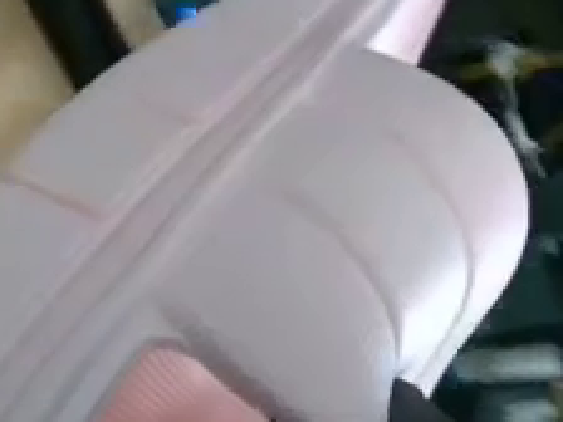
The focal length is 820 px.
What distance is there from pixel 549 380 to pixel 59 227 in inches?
166.09

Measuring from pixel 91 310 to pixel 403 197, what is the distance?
0.044 m

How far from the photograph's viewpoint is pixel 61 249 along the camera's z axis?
0.305 ft

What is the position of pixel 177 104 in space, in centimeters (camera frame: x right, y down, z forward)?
(-1.3, -1.4, 10.7)

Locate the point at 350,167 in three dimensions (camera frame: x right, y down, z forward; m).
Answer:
(0.009, -0.006, 0.109)

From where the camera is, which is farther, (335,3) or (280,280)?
(335,3)

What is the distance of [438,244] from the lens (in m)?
0.110

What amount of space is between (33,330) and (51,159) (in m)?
0.023

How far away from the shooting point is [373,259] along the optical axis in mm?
102

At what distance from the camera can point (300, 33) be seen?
11.9 cm

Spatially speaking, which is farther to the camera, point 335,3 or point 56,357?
point 335,3

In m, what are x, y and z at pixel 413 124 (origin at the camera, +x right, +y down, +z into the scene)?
(0.019, -0.012, 0.118)

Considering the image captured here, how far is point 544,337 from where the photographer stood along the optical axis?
432.7 centimetres

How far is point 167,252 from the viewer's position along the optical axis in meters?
0.095

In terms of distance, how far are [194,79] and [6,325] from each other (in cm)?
4.2

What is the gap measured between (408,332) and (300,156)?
27 millimetres

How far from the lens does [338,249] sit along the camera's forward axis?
10.0 centimetres

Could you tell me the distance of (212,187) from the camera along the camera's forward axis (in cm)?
10.1

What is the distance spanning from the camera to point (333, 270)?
99mm
